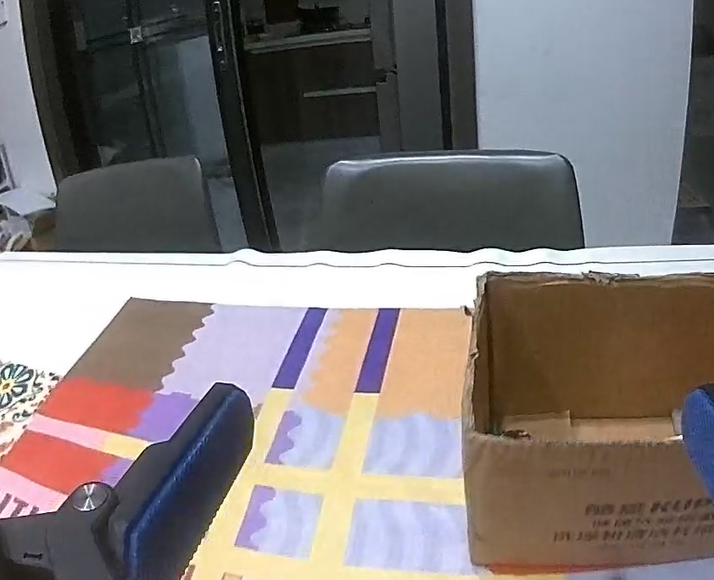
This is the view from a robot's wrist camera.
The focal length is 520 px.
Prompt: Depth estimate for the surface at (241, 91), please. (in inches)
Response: Approx. 59.6 in.

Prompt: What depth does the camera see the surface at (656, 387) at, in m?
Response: Approx. 0.360 m.

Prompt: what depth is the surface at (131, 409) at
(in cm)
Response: Approx. 50.8 cm.

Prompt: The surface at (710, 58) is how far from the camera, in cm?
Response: Approx. 253.3 cm.

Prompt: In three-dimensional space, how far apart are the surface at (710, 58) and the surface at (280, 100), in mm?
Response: Approx. 2917 mm.

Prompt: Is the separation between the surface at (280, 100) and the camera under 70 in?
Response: No.

